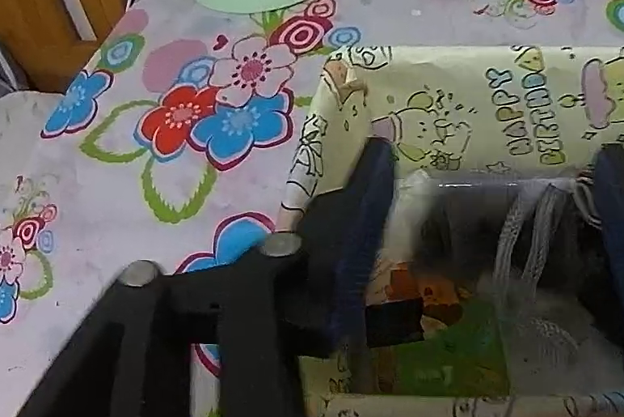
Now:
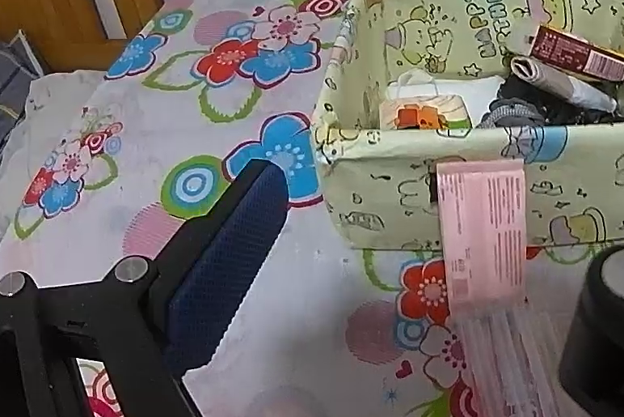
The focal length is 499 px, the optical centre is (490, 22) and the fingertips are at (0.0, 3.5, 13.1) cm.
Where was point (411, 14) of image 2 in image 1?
[408, 101]
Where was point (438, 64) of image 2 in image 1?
[449, 161]
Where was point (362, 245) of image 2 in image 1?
out of view
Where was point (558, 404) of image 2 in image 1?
out of view
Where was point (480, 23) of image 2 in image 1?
[511, 114]
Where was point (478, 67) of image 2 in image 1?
[506, 166]
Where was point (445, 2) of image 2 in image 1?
[460, 87]
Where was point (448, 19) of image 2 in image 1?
[464, 109]
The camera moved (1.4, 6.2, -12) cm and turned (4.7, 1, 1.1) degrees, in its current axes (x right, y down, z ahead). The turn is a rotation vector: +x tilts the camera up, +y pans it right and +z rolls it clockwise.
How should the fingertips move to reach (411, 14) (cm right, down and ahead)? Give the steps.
Same point in image 1: (408, 101)
Lens distortion: small
Without the rotation = (408, 101) rotated by (-4.7, -1, -1.1) degrees = (400, 146)
Parallax in y = 146 − 14 = 132 px
Pixels from centre = 146 − 22 = 124 px
Depth = (focal length × move down − pixels from centre × move ahead) / parallax = (499 × 6.2 − 124 × (-12)) / 132 = (3093.8 − (-1488)) / 132 = 4581.8 / 132 = 34.7 cm
Right of the camera = (x − centre x) × depth / focal length = (411 − 490) × 34.7 / 499 = -5.5 cm
Down from the camera = (y − centre y) × depth / focal length = (14 − 22) × 34.7 / 499 = -0.6 cm
Offset = (right, down, depth) − fingertips = (-5.5, -0.6, 34.7) − (0.0, 3.5, 13.1) = (-5.5, -4.1, 21.6) cm
Is that point where the fingertips would close? no
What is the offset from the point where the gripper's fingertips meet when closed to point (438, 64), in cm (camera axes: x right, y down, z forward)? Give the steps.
Same point in image 1: (449, 161)
Lens distortion: small
Without the rotation = (449, 161) rotated by (-4.7, -1, -1.1) degrees = (442, 207)
Parallax in y = 207 − 64 = 143 px
Pixels from centre = 207 − 22 = 185 px
Depth = (focal length × move down − pixels from centre × move ahead) / parallax = (499 × 6.2 − 185 × (-12)) / 143 = (3093.8 − (-2220)) / 143 = 5313.8 / 143 = 37.2 cm
Right of the camera = (x − centre x) × depth / focal length = (438 − 490) × 37.2 / 499 = -3.9 cm
Down from the camera = (y − centre y) × depth / focal length = (64 − 22) × 37.2 / 499 = 3.1 cm
Offset = (right, down, depth) − fingertips = (-3.9, 3.1, 37.2) − (0.0, 3.5, 13.1) = (-3.9, -0.4, 24.1) cm
Is that point where the fingertips would close? no
